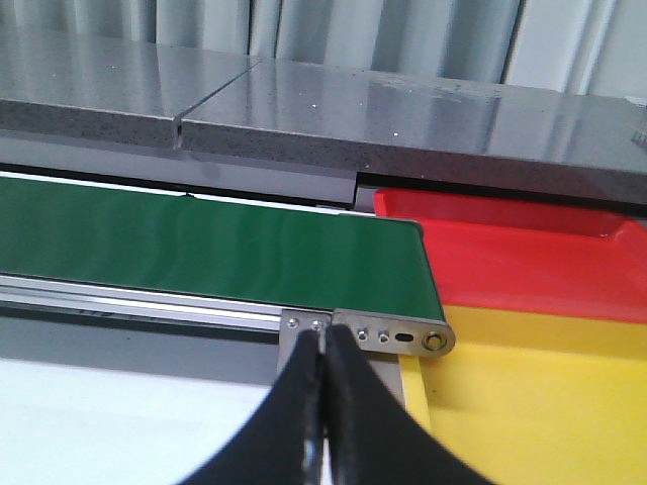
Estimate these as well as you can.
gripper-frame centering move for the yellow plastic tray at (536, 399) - right 6 in; down 7 in
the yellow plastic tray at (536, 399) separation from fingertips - 12 in
